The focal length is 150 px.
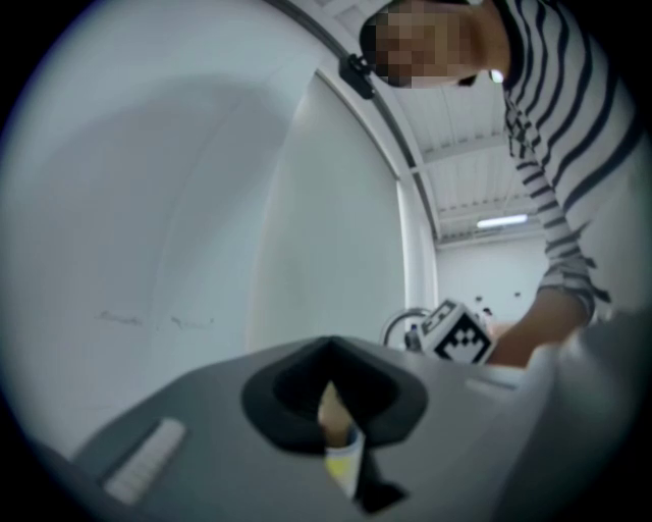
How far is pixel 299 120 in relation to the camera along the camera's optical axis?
486mm

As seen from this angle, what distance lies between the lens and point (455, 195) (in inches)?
85.32

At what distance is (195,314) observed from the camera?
12.7cm

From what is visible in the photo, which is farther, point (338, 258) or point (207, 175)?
point (338, 258)

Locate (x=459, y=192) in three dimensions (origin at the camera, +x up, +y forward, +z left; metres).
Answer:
(1.219, 2.069, -2.323)

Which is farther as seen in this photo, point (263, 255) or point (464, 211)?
point (464, 211)

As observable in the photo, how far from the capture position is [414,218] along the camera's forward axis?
1533 millimetres

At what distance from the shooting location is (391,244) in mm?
1160

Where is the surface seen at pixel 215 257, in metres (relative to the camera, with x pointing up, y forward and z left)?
(0.004, 0.152, 0.129)

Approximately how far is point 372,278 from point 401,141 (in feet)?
5.865

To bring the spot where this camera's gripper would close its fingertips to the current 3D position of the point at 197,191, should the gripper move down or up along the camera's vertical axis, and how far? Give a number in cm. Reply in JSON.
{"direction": "up", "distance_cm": 13.4}

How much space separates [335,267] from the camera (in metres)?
0.552

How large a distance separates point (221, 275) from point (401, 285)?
4.522 ft

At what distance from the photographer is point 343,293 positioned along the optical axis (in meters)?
0.572

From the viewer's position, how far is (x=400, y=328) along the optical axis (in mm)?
1153

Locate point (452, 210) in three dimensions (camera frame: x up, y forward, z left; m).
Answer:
(1.051, 2.575, -2.582)

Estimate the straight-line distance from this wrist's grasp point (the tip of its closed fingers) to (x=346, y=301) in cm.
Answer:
48.7

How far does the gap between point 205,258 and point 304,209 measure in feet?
1.185

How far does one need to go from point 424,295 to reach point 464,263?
3268 mm

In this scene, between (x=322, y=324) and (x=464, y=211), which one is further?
(x=464, y=211)

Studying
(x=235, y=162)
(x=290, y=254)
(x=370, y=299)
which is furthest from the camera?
(x=370, y=299)

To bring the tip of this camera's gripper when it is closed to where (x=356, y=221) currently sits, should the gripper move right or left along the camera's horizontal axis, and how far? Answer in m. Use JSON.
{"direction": "right", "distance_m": 0.128}

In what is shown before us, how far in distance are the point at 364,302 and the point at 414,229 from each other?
1.231 meters

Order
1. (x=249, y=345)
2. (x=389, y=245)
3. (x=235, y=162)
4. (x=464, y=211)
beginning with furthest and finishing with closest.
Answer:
(x=464, y=211), (x=389, y=245), (x=249, y=345), (x=235, y=162)

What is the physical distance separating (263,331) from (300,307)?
4.72 inches

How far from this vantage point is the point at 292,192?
0.431 metres

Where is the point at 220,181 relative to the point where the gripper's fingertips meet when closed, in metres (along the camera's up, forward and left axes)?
(0.153, 0.047, 0.144)
